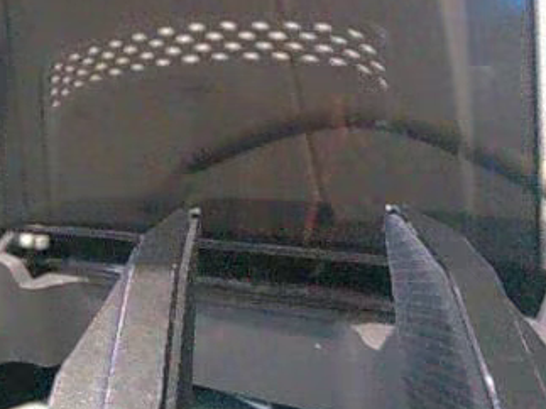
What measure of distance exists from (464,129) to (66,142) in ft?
0.98

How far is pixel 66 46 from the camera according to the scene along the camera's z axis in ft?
1.55

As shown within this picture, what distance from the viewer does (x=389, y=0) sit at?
1.118 ft

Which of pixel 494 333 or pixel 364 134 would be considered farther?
pixel 364 134

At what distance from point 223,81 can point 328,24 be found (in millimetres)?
85

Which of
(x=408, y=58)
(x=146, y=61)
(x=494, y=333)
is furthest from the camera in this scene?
(x=146, y=61)

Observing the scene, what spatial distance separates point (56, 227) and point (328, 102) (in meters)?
0.25

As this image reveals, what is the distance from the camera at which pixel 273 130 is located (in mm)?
418

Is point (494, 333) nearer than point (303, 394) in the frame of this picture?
Yes

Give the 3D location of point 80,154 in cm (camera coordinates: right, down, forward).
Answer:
(-14.4, -3.7, 50.1)

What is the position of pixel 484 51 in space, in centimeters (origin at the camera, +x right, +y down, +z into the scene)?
(9.8, -7.2, 32.0)

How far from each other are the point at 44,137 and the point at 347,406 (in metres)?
0.30

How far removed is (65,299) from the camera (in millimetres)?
481

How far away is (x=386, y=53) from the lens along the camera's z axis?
35.4 centimetres

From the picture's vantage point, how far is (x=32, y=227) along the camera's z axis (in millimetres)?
526

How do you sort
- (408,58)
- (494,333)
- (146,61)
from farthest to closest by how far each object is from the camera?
(146,61) > (408,58) > (494,333)

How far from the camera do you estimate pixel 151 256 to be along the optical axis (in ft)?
0.30

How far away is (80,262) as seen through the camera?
1.607 feet

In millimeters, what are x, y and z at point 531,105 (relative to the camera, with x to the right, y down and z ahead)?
(117, -45, 316)

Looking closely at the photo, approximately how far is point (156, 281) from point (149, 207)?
40.2cm

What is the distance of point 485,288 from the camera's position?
0.287ft

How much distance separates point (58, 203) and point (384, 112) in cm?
28.0

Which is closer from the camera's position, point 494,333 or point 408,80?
point 494,333
